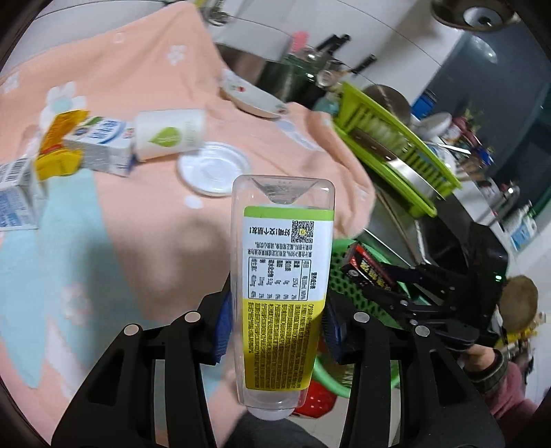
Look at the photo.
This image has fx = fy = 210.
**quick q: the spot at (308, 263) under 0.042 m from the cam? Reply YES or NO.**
NO

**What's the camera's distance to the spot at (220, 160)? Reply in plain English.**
It's about 0.265 m away.

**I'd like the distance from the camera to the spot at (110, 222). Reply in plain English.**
That's 0.164 m.

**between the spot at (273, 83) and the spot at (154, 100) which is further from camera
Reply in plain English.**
It's the spot at (273, 83).

